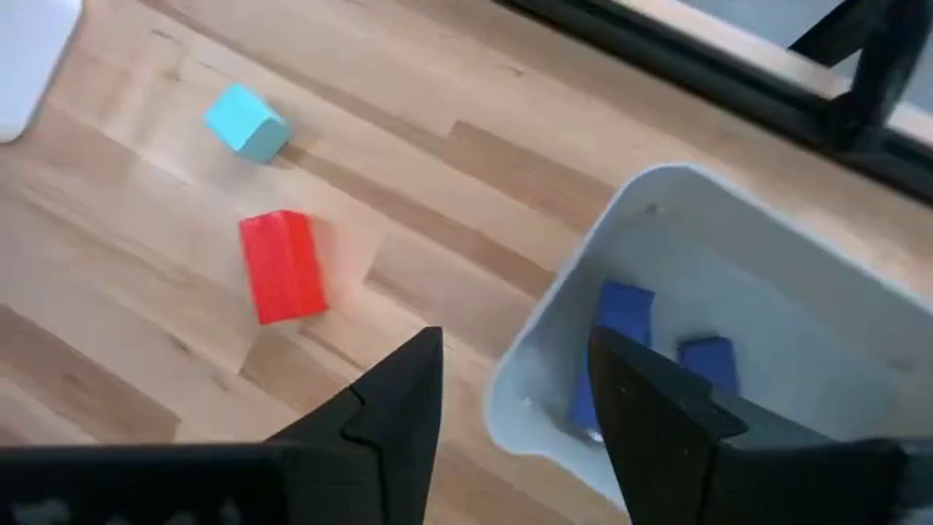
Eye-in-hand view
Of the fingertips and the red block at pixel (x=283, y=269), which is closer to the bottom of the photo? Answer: the fingertips
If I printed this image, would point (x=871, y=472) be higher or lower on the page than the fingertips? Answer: lower
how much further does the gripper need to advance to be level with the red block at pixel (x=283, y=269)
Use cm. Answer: approx. 14.9 centimeters
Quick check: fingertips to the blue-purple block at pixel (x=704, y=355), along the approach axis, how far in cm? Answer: approx. 12.2 centimeters
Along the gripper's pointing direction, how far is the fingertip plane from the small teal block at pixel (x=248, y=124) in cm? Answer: approx. 18.1 centimeters
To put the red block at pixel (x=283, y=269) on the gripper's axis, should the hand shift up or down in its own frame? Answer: down
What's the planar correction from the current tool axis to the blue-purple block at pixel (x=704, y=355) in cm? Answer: right 11.1 centimeters, down 7.8 centimeters
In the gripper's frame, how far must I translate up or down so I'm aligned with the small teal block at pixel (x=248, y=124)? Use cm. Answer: up 3.6 centimeters
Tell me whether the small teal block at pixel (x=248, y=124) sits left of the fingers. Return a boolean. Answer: true
